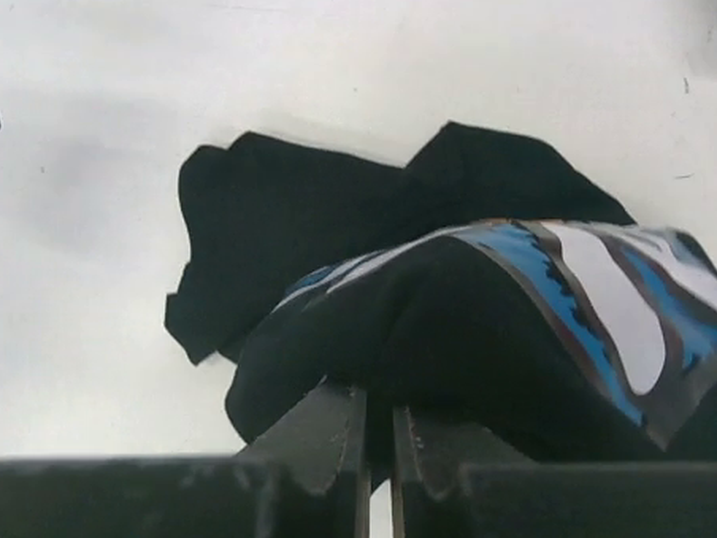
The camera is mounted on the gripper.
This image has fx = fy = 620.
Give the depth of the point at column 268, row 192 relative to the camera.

47.3 cm

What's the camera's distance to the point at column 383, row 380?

10.7 cm

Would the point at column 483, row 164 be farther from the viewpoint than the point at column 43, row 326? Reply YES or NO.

NO

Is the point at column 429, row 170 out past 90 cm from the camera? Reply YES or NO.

NO

